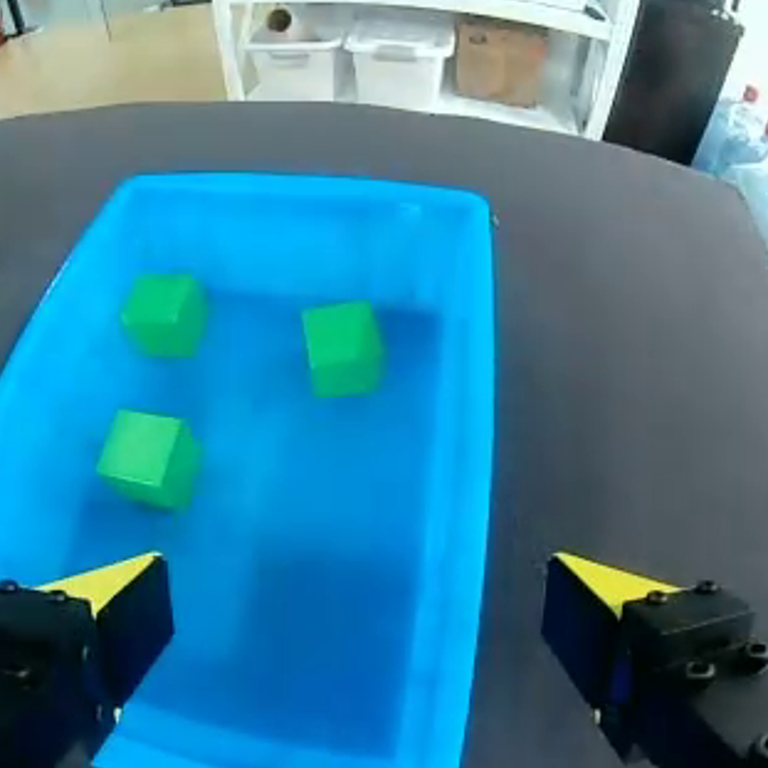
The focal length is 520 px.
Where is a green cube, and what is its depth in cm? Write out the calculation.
Pixel: (346, 354)
Edge pixels: (338, 304), (353, 394)
Span in the image = sqrt((353 - 338)^2 + (394 - 304)^2) = 91 px
Actual span: about 3.9 cm
Distance = focal length * actual span / span in the image = 520 * 3.9 / 91 = 22.3 cm
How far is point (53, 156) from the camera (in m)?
0.36
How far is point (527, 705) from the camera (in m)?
0.17
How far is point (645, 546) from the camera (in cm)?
19.9
